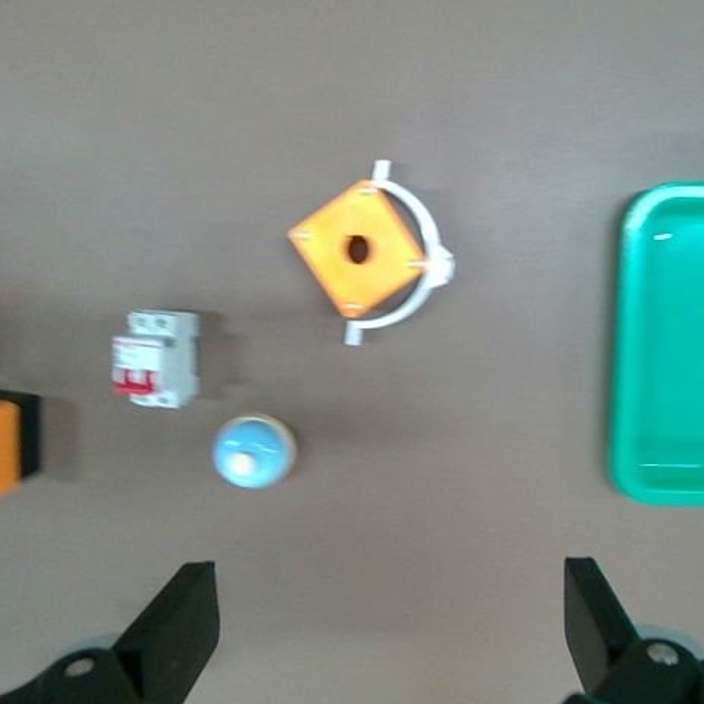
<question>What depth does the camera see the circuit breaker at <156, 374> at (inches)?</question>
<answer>17.9 inches</answer>
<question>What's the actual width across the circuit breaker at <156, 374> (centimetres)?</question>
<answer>6.8 centimetres</answer>
